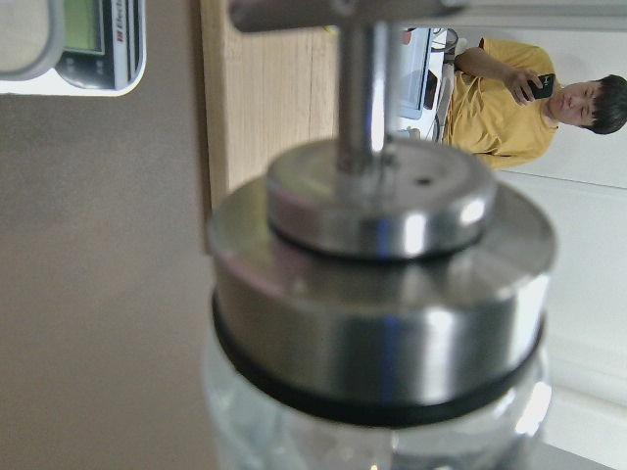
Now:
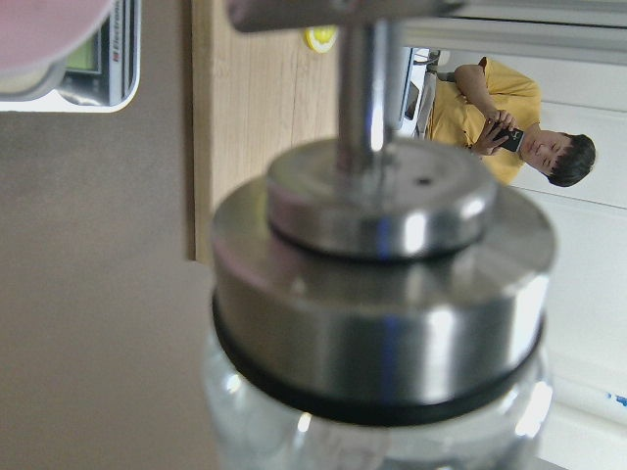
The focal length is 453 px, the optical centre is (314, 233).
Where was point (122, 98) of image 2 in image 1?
[129, 81]
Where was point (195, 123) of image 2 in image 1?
[208, 110]
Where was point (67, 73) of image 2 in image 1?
[66, 53]
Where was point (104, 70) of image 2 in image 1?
[107, 50]
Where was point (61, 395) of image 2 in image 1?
[78, 398]
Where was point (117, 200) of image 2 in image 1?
[129, 192]
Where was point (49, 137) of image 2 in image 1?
[54, 125]
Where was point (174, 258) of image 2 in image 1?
[191, 252]
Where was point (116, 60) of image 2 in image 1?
[120, 40]
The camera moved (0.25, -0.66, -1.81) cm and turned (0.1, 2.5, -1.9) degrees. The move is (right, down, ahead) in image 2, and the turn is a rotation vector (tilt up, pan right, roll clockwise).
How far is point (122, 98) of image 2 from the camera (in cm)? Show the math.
Match in image 1: (129, 81)
Lens distortion: small
With the camera's turn undone = (129, 81) rotated by (-0.1, -2.5, 1.9) degrees = (111, 73)
Shift in y = 73 - 98 = -25 px
Pixels from centre = 73 - 233 = -160 px
Depth = (focal length · move down - pixels from centre · move ahead) / shift = (453 · (-0.66) - (-160) · (-1.81)) / (-25) = (-298.98 - 289.6) / (-25) = -588.58 / (-25) = 23.5 cm
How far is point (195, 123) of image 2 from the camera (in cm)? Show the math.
Match in image 1: (208, 110)
Lens distortion: small
With the camera's turn undone = (208, 110) rotated by (-0.1, -2.5, 1.9) degrees = (191, 106)
Shift in y = 106 - 123 = -17 px
Pixels from centre = 106 - 233 = -127 px
Depth = (focal length · move down - pixels from centre · move ahead) / shift = (453 · (-0.66) - (-127) · (-1.81)) / (-17) = (-298.98 - 229.87) / (-17) = -528.85 / (-17) = 31.1 cm
